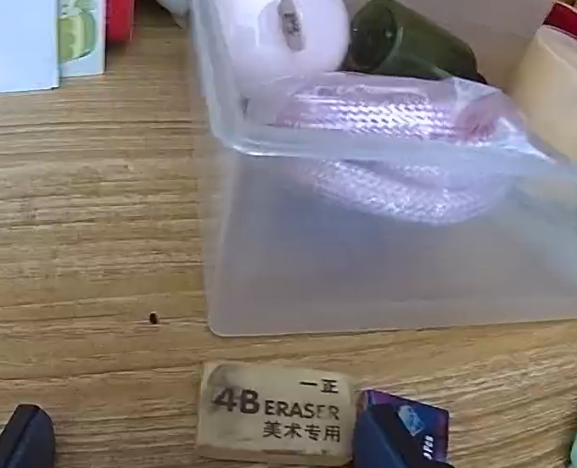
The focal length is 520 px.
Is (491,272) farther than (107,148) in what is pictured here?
No

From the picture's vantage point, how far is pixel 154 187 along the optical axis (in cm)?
18.0

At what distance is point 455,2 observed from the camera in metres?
0.238

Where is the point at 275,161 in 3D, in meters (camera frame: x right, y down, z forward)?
(-0.002, -0.013, 0.094)

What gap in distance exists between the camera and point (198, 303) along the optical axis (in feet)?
0.495

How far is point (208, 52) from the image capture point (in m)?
0.106

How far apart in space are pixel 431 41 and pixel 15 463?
21.9cm

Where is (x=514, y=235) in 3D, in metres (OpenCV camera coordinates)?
(0.060, -0.001, 0.129)

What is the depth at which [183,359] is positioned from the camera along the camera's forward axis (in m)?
0.137

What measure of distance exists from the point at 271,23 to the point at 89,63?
0.299 ft

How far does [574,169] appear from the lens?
11.2 cm

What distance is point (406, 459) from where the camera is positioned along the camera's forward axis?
9.1 centimetres

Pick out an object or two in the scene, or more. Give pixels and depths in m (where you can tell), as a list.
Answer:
- blue card (418, 422)
- desk (36, 272): 0.144 m
- clear bin (376, 272)

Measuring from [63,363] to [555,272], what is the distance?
149 mm

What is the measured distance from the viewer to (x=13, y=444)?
8.2 cm

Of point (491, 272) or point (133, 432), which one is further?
point (491, 272)

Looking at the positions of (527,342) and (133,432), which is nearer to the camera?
(133,432)
